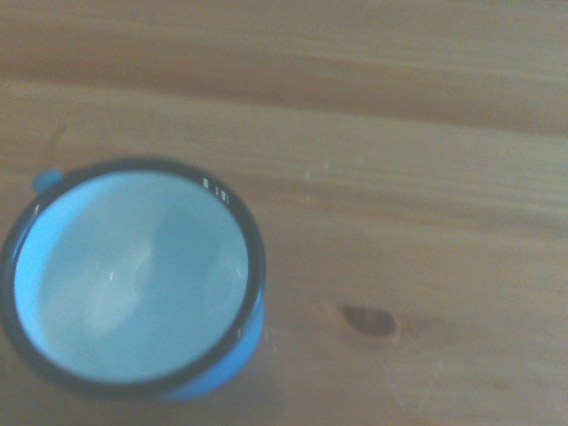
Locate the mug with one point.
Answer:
[129, 277]

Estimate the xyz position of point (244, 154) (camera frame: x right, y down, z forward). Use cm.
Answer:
(-2.0, -2.9, 30.8)

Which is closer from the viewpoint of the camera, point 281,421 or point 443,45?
point 281,421

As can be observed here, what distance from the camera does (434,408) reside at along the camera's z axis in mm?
264

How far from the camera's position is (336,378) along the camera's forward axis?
0.270 metres

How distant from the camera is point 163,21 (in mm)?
336

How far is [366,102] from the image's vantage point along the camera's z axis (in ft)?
1.035

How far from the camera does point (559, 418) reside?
0.864 ft

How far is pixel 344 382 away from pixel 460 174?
113 millimetres

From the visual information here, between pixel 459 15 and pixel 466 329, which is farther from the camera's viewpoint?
pixel 459 15

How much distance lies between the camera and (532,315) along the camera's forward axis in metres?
0.277

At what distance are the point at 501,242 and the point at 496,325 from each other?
39mm

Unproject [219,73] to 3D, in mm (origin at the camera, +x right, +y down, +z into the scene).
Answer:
(-33, -72, 324)

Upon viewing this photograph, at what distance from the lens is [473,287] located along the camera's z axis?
0.282 m

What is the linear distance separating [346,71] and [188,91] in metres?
0.082

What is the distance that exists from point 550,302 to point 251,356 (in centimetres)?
13.6

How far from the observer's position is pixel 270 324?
0.914ft

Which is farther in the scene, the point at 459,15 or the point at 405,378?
the point at 459,15
